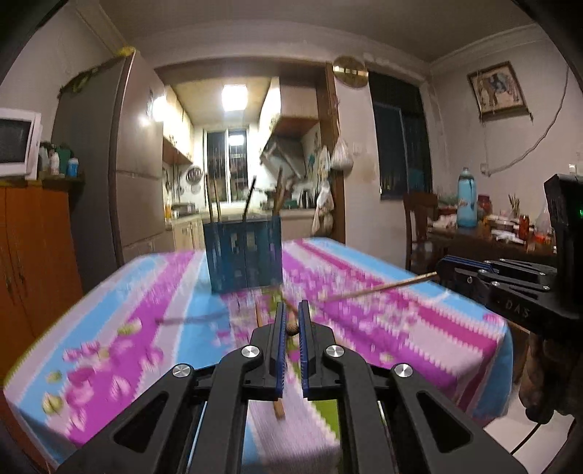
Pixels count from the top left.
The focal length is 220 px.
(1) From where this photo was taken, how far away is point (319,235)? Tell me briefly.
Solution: It's about 1.94 meters away.
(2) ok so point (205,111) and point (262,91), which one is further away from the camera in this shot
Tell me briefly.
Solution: Farther: point (205,111)
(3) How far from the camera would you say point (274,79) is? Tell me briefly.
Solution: About 1.80 meters from the camera.
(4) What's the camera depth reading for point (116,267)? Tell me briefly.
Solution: Depth: 0.80 meters.
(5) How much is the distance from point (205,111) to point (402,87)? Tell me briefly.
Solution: Close to 2.64 meters.
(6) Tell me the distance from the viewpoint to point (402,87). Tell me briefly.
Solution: That's 1.73 meters.
